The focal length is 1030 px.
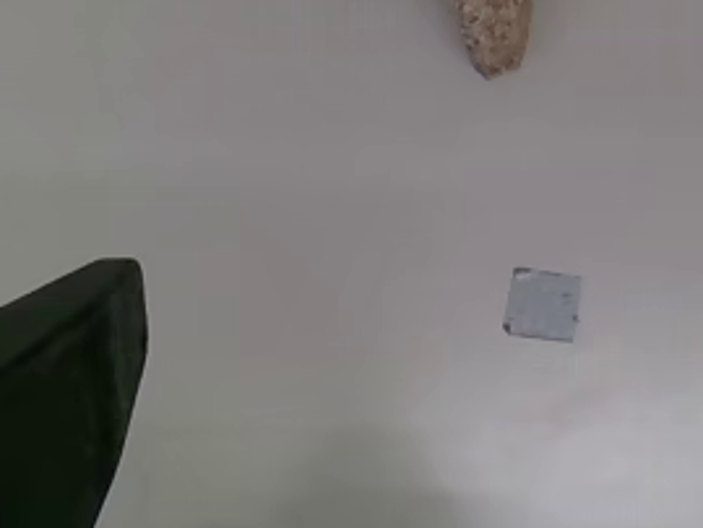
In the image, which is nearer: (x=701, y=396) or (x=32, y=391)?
(x=32, y=391)

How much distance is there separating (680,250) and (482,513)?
0.120 metres

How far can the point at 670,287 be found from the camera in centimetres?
36.3

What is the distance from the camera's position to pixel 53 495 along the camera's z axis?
0.302 feet

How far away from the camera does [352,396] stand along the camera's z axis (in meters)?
0.376

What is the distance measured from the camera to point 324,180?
14.04 inches

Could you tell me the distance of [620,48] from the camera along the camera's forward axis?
13.46 inches

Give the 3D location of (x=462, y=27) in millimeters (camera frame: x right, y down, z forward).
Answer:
(34, -73, 312)

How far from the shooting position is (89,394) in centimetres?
9.7

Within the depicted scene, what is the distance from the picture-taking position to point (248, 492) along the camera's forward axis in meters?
0.387

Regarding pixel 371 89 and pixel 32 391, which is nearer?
pixel 32 391

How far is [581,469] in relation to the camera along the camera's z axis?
380 millimetres

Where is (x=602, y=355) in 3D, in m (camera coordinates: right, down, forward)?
(0.090, 0.032, 0.370)

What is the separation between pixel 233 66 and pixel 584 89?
0.396 feet

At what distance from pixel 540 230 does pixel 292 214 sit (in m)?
0.087

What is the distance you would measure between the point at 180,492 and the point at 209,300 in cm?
7.3

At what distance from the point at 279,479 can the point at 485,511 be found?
7.6 cm

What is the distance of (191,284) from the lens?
1.206ft

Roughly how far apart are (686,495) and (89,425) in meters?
0.327

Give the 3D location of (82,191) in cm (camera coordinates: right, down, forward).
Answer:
(-9.2, -2.6, 36.0)
